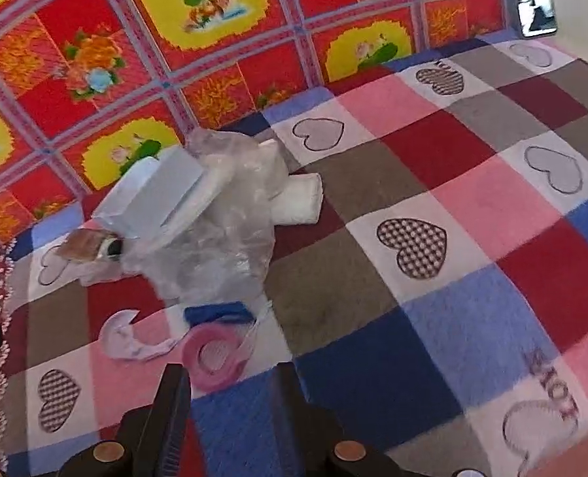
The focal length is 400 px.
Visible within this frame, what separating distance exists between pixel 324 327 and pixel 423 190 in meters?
0.136

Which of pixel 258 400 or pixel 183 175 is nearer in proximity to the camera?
pixel 258 400

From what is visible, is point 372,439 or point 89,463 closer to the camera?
point 89,463

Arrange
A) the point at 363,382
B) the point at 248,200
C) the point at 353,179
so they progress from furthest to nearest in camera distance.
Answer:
the point at 353,179
the point at 248,200
the point at 363,382

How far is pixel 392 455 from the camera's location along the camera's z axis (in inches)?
7.46

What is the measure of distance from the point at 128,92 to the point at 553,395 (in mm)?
436

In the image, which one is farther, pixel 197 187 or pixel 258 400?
pixel 197 187

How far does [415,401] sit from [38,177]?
0.431m

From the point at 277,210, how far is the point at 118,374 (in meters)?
0.175

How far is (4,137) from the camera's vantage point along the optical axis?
1.107 feet

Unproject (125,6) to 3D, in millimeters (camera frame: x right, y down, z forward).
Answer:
(-146, -221, 307)

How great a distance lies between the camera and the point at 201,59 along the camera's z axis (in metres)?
0.375

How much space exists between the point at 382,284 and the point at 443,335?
5.4 cm

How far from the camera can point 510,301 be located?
23.0 cm

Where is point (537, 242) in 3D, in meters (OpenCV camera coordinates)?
(0.174, -0.001, 0.250)

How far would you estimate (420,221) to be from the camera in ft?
0.944

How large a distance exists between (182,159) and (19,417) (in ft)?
0.851

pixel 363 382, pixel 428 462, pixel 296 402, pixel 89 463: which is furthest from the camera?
pixel 363 382

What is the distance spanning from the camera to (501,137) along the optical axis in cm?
31.7

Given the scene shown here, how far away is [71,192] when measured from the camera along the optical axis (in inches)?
16.62

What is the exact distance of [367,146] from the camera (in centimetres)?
35.5

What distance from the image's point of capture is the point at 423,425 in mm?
197

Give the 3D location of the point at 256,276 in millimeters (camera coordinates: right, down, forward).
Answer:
(-23, 24, 252)
